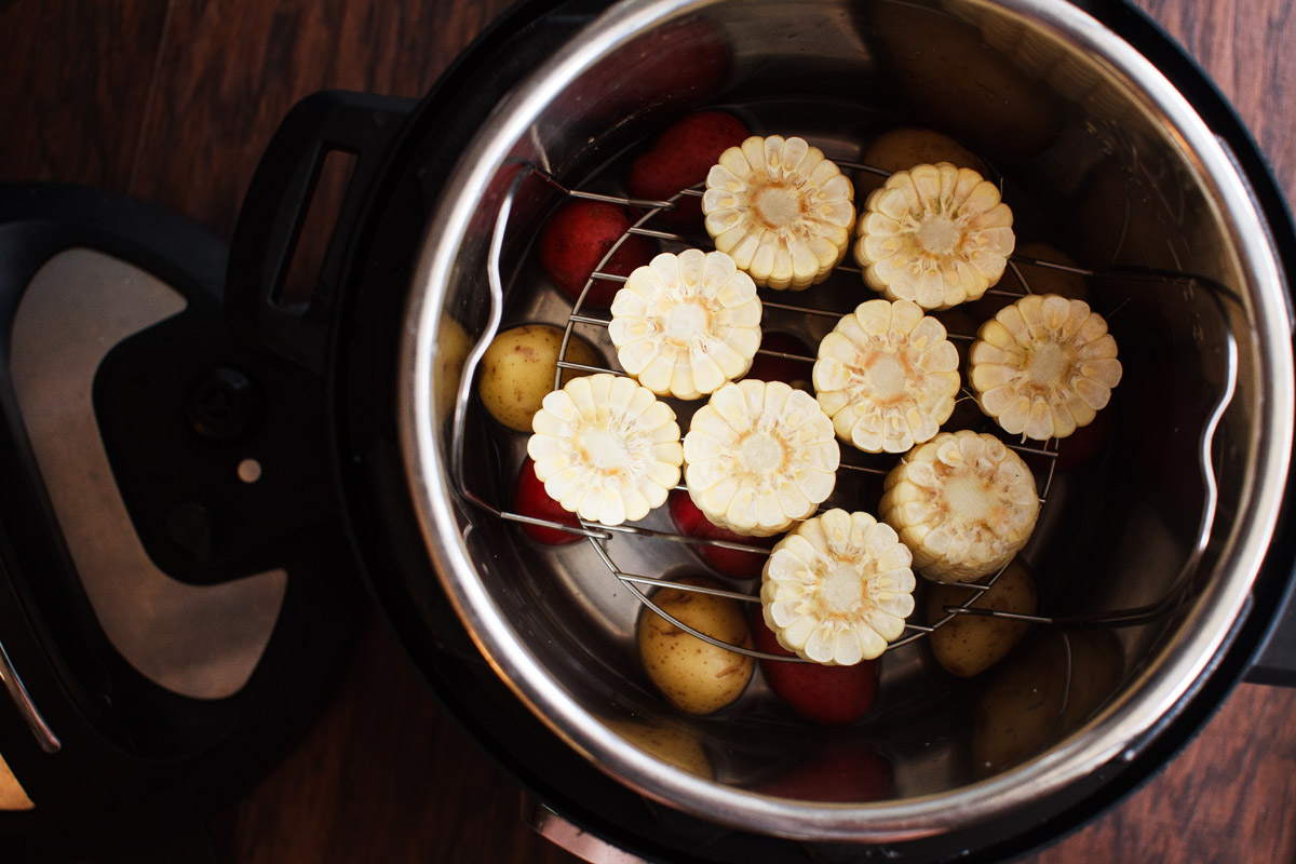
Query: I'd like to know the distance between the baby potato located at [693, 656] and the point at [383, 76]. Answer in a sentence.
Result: The straight-line distance between the baby potato located at [693, 656] and the point at [383, 76] is 10.8in.
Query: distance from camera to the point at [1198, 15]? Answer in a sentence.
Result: From the viewpoint of this photo, the point at [1198, 15] is 14.6in away.
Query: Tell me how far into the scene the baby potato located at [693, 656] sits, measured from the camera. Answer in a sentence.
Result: The distance between the lens and the baby potato located at [693, 656] is 11.8in.
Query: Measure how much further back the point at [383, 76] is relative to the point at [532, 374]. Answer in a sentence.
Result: The depth offset of the point at [383, 76] relative to the point at [532, 374] is 3.3in.
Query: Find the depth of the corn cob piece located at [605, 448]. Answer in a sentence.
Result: The photo places the corn cob piece located at [605, 448] at a depth of 11.4in.
